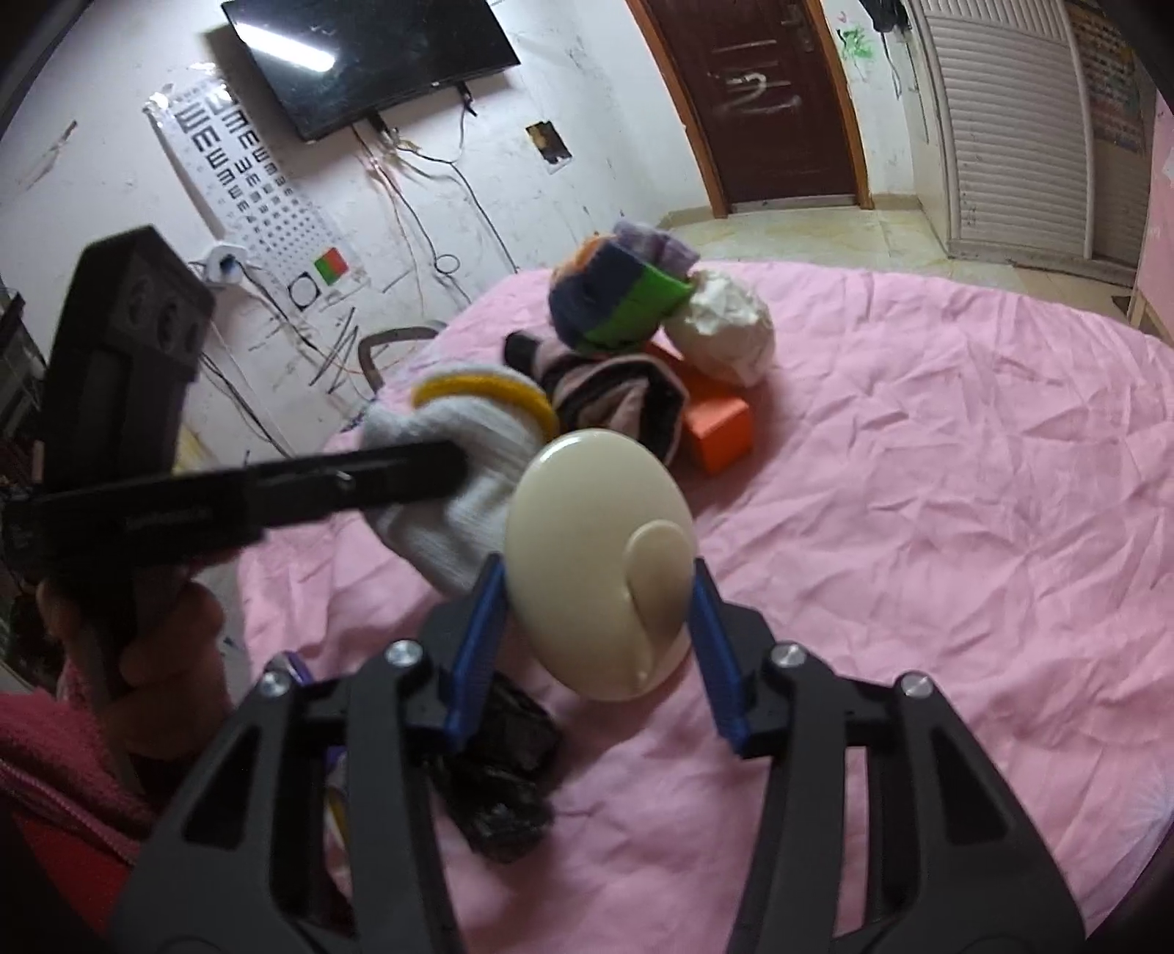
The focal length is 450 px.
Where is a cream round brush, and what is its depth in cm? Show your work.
Position in the image: (599, 558)
Edge pixels: (504, 559), (694, 572)
Size in the image = √((694 - 504)² + (572 - 559)²) = 190 px
Actual size ≈ 4.7 cm
Distance from the camera = focal length × actual size / size in the image = 450 × 4.7 / 190 = 11.1 cm
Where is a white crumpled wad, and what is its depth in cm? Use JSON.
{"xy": [723, 338], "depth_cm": 16.0}
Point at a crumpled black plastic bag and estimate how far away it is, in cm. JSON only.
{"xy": [500, 771], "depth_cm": 8.7}
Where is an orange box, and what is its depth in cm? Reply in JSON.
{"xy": [716, 434], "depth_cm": 15.8}
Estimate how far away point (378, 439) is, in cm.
14.2
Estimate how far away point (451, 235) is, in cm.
115.3
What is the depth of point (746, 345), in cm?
16.2
